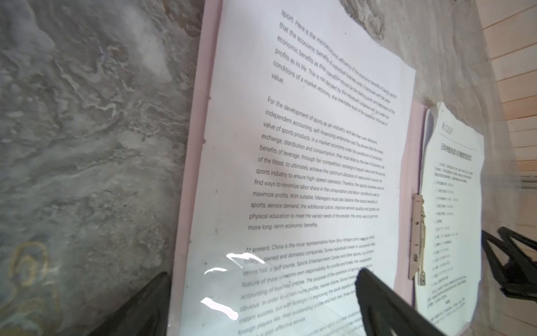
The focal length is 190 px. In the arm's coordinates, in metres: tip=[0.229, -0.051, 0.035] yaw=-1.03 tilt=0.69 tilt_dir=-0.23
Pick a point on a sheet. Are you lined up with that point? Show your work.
Sheet: pixel (303, 152)
Going straight down, the gripper lands at: (242, 263)
Error right in the picture ≈ 0.044 m
Error up in the picture ≈ 0.064 m
Picture right, in the arm's axes = (cos(yaw), sin(yaw)) = (cos(-1.03), sin(-1.03)) = (0.515, -0.857)
Picture up, in the arm's axes = (-sin(yaw), cos(yaw)) = (0.857, 0.515)
Move = error right · picture right + error up · picture up = 0.044 · (0.515, -0.857) + 0.064 · (0.857, 0.515) = (0.078, -0.005) m
Goal = tip + move = (0.229, -0.051) + (0.078, -0.005) = (0.307, -0.056) m
Length of the move = √(0.078² + (-0.005)²) = 0.078 m
Lined up (within 0.02 m)? 0.078 ≥ 0.02, so no
